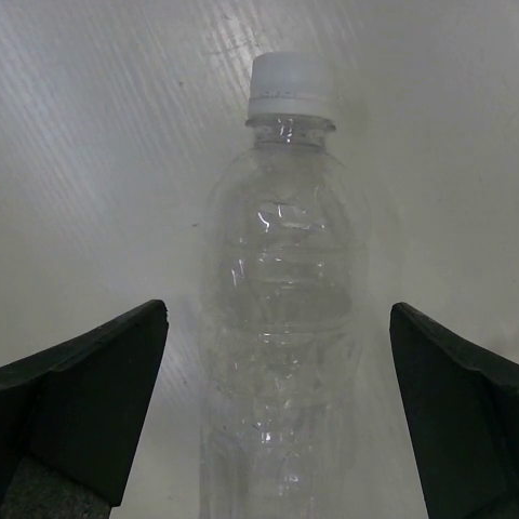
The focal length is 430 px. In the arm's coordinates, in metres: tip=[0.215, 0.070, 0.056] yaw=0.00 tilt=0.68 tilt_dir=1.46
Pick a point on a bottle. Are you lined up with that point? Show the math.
Bottle: pixel (284, 224)
Where the gripper would land, going straight down: (271, 281)
Error right in the image ≈ 0.006 m
Error up in the image ≈ 0.026 m
Image right, in the arm's axes = (cos(yaw), sin(yaw)) = (cos(0.00), sin(0.00)) = (1.000, 0.000)
Image up, in the arm's axes = (-sin(yaw), cos(yaw)) = (0.000, 1.000)
Move = error right * image right + error up * image up = 0.006 * (1.000, 0.000) + 0.026 * (0.000, 1.000) = (0.006, 0.026) m
Goal = tip + move = (0.215, 0.070) + (0.006, 0.026) = (0.221, 0.096) m
Distance to move = sqrt(0.006^2 + 0.026^2) = 0.027 m
Lined up (within 0.02 m)? 0.027 >= 0.02, so no
